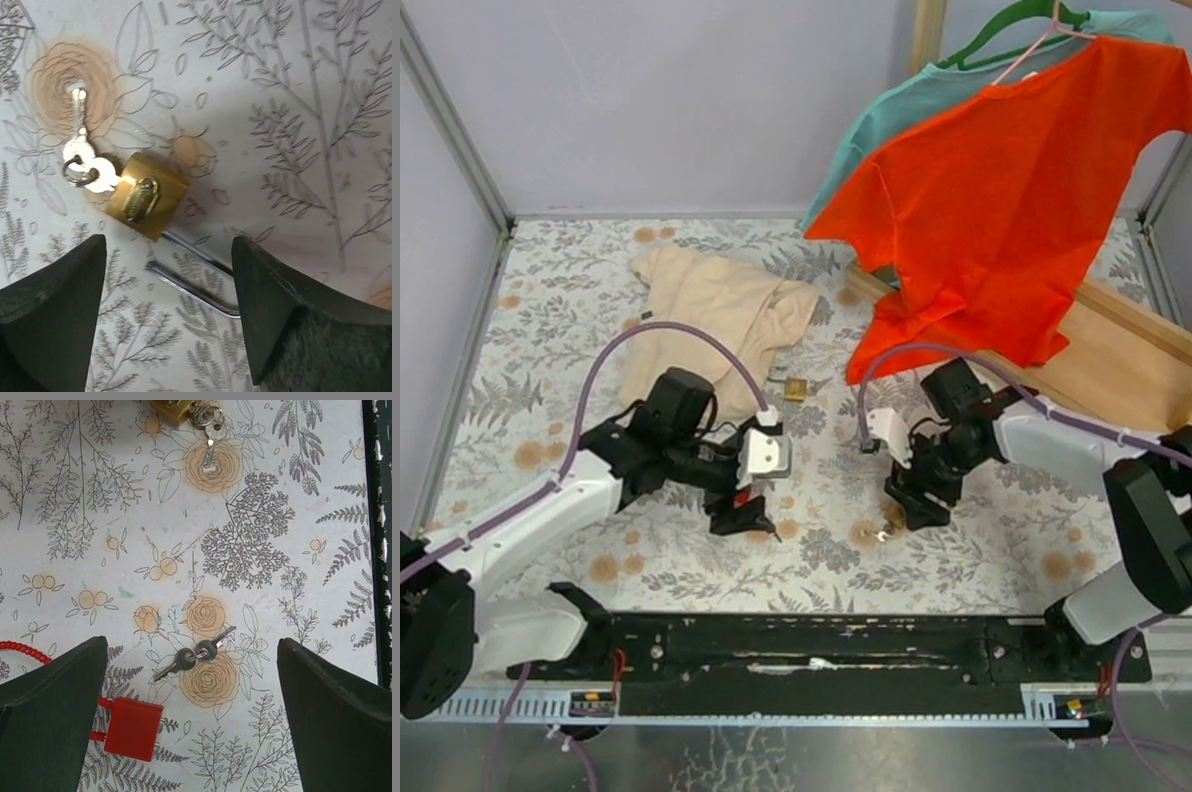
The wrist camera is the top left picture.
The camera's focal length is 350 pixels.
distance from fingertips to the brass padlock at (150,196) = 1 inch
